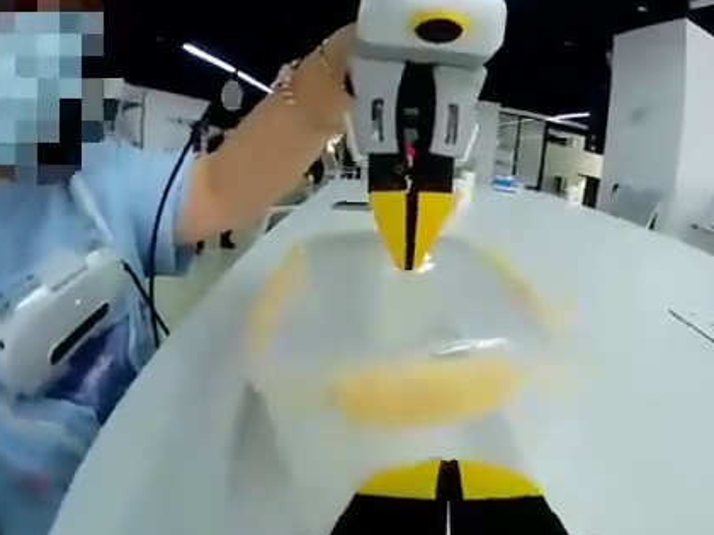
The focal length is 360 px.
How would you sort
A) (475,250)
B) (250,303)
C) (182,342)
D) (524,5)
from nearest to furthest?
1. (182,342)
2. (250,303)
3. (475,250)
4. (524,5)

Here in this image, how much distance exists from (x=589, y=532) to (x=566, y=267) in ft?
1.548

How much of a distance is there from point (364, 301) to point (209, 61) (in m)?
6.007

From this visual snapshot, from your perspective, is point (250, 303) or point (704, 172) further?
point (704, 172)

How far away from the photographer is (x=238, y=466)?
0.169m

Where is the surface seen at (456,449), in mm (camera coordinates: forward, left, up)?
(175, -52, -101)

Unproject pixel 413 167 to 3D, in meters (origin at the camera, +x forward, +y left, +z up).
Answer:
(0.207, -0.032, 0.060)

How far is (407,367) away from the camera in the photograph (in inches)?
10.17

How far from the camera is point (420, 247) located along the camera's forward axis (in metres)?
0.213

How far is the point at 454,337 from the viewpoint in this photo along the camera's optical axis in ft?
0.979

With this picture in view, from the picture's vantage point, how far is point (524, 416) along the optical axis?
19.4 cm

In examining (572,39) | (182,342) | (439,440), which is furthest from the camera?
(572,39)

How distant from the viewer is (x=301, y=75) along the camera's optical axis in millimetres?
270

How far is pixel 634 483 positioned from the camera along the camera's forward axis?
0.124 m

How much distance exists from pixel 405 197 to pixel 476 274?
11.52 inches

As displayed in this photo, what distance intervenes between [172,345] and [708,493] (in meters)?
0.417

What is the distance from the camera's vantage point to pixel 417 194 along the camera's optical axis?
20.7cm

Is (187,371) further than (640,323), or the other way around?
(640,323)

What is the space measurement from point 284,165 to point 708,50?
12.052 ft

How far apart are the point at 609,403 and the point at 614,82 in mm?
4014

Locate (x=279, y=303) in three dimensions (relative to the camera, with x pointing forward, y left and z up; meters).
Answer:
(0.378, 0.084, -0.036)

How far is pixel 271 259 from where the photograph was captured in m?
0.528

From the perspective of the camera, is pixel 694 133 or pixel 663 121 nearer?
pixel 694 133
